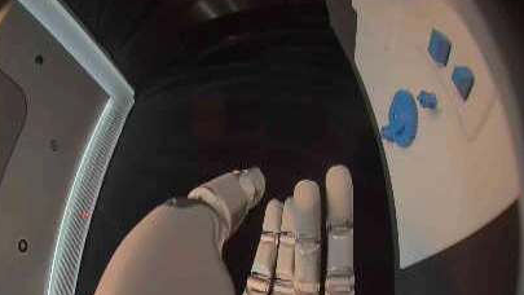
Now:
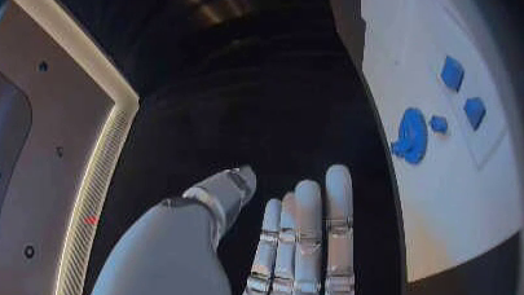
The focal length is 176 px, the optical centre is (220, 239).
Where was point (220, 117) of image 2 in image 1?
[215, 111]
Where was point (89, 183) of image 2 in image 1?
[84, 177]
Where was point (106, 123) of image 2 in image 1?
[101, 117]
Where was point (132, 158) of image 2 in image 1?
[127, 153]
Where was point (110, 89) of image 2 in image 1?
[106, 84]
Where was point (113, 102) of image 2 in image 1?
[108, 96]
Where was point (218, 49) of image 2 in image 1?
[214, 45]
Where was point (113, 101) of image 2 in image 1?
[108, 95]
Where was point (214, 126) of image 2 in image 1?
[208, 120]
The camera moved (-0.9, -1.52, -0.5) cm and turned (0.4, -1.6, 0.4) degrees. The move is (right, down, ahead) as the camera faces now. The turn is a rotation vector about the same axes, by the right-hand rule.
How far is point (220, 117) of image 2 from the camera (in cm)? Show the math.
In image 1: (215, 111)
Lens distortion: too large to triangulate
Depth by eye ~ 83.4 cm
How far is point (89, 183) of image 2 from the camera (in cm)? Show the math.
In image 1: (84, 177)
Lens distortion: too large to triangulate
Depth by eye ~ 118.9 cm
